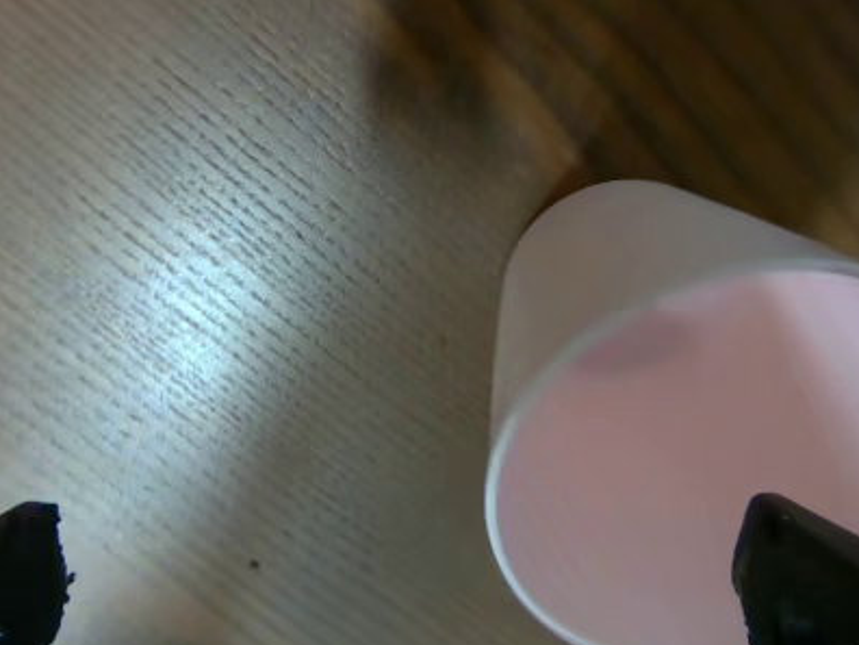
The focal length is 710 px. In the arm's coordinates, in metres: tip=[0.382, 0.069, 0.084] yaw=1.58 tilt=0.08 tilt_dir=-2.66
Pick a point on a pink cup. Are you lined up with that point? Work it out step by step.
Pink cup: at (729, 368)
Going straight down, the gripper lands at: (397, 274)
Gap right in the picture ≈ 0.083 m
Gap up in the picture ≈ -0.015 m
Picture right, in the arm's axes = (cos(yaw), sin(yaw)) = (cos(1.58), sin(1.58)) = (-0.009, 1.000)
Picture up, in the arm's axes = (-sin(yaw), cos(yaw)) = (-1.000, -0.009)
Move = gap right × picture right + gap up × picture up = 0.083 × (-0.009, 1.000) + (-0.015) × (-1.000, -0.009) = (0.014, 0.083) m
Goal = tip + move = (0.382, 0.069) + (0.014, 0.083) = (0.396, 0.152) m
Length of the move = √(0.014² + 0.083²) = 0.084 m
Lined up (within 0.02 m)? 0.084 ≥ 0.02, so no
